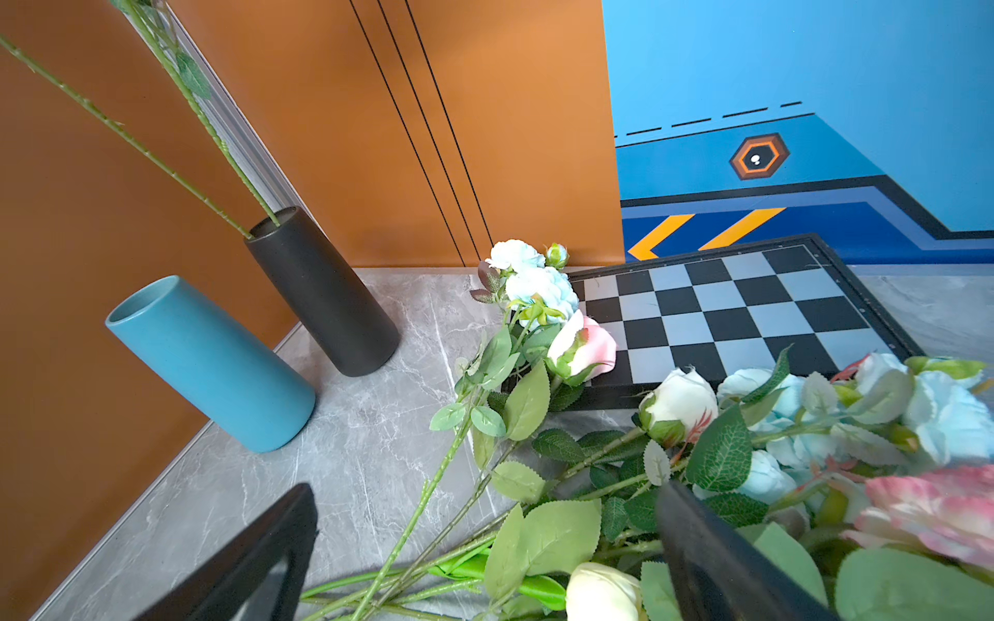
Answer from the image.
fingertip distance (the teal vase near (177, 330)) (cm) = 39.0
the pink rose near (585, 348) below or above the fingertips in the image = above
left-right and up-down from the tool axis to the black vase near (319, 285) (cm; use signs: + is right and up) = (-19.5, -7.5)
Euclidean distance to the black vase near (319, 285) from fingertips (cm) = 36.9
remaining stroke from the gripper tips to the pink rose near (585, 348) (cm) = 18.8
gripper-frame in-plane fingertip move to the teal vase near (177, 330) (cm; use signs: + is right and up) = (-30.4, -8.7)
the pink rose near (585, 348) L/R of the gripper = right
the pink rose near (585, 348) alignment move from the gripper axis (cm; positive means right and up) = (8.2, -7.6)
